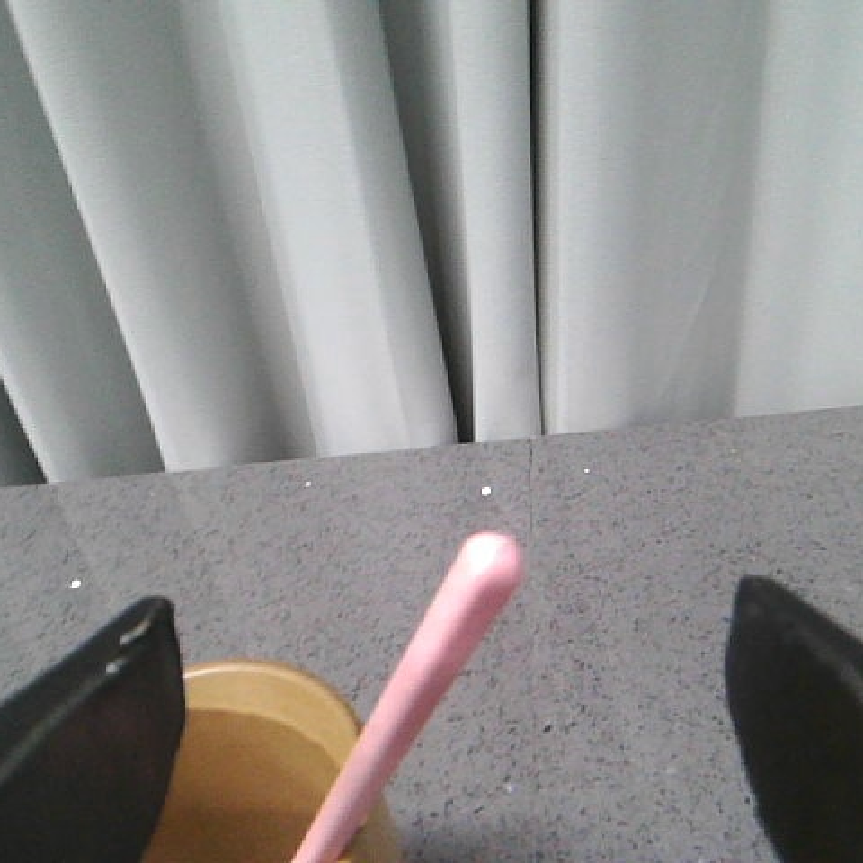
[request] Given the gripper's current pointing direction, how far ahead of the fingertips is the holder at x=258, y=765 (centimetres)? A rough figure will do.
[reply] 8 centimetres
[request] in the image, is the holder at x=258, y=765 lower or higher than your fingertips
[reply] lower
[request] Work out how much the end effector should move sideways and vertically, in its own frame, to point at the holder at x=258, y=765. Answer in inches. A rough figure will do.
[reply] 2 inches to the left and 4 inches down
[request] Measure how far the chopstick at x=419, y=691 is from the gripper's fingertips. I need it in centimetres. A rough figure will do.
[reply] 2 centimetres
